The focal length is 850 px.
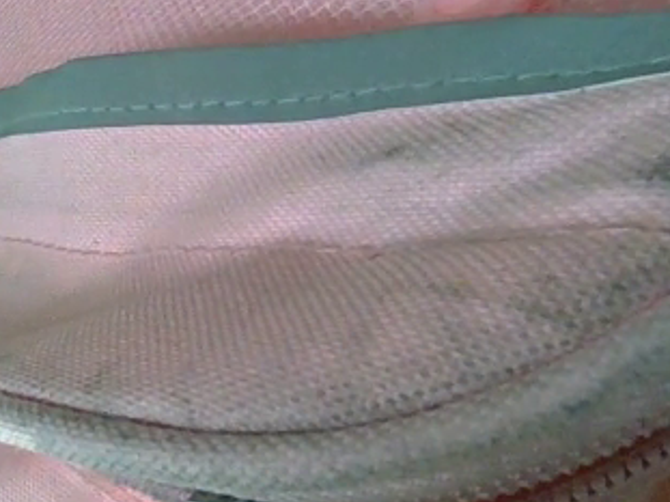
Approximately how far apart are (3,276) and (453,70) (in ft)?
0.274

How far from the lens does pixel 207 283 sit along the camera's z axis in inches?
4.29

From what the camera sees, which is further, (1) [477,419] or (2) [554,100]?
(2) [554,100]

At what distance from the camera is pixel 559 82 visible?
104mm

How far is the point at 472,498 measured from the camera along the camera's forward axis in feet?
0.262

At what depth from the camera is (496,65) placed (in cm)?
11.0

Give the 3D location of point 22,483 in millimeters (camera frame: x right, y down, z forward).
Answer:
(-49, 37, 127)

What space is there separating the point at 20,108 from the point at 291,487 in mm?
115

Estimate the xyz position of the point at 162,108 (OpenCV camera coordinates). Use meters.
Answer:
(-0.028, -0.023, 0.140)

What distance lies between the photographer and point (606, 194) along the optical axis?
91mm

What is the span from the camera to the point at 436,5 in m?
0.118

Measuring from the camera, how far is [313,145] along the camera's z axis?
118mm

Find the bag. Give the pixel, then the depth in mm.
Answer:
(378, 121), 114 mm

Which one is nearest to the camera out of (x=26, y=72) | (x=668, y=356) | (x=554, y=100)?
(x=668, y=356)

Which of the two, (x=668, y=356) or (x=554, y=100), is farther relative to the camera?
(x=554, y=100)

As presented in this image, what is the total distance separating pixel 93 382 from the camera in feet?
0.331

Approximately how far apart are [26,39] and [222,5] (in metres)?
0.057
